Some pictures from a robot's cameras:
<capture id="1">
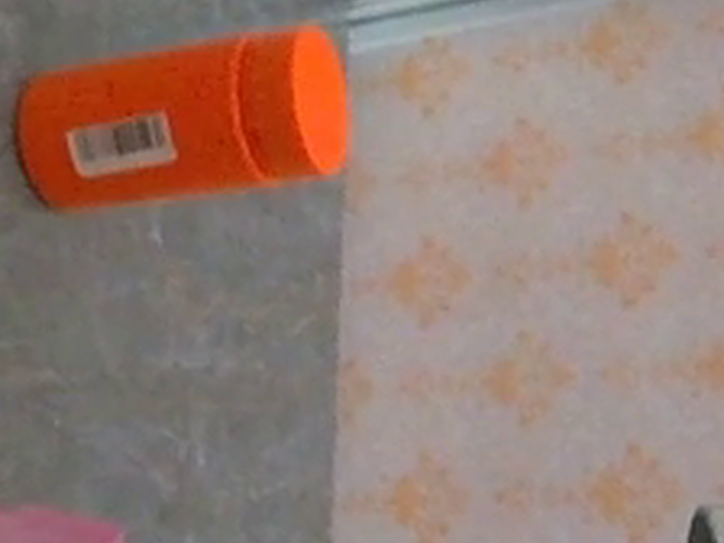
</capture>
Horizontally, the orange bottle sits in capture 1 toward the left.
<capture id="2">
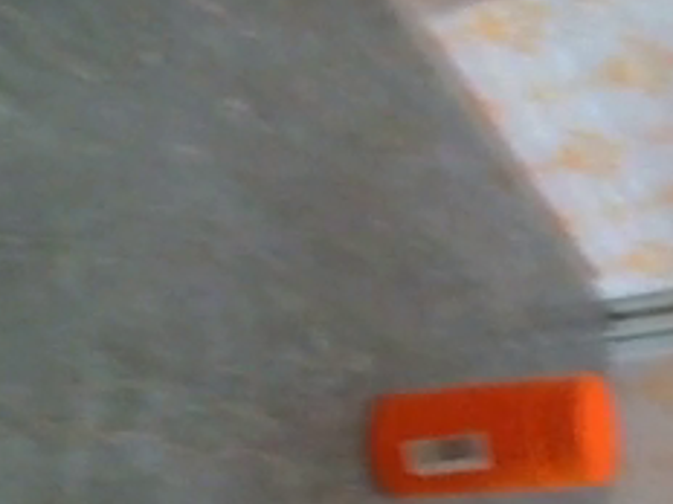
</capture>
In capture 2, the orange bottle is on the right.
